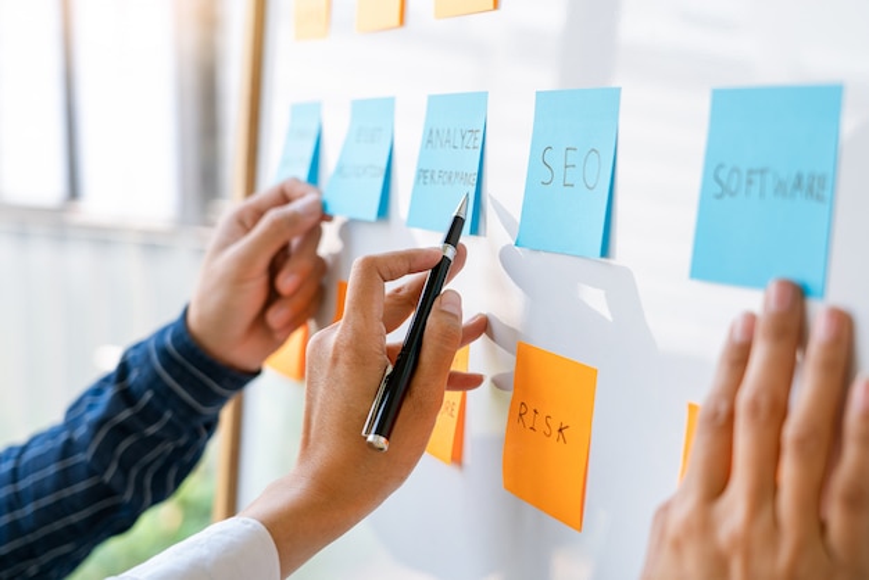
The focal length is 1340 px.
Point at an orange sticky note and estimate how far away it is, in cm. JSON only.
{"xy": [550, 433], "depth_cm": 62.0}
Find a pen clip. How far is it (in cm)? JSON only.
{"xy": [376, 403], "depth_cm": 61.7}
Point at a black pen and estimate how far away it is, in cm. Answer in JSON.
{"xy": [412, 343], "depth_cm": 62.5}
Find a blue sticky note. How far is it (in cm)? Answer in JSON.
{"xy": [769, 188], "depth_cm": 51.2}
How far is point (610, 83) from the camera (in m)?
0.577
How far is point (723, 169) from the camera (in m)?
0.528
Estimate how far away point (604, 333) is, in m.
0.586
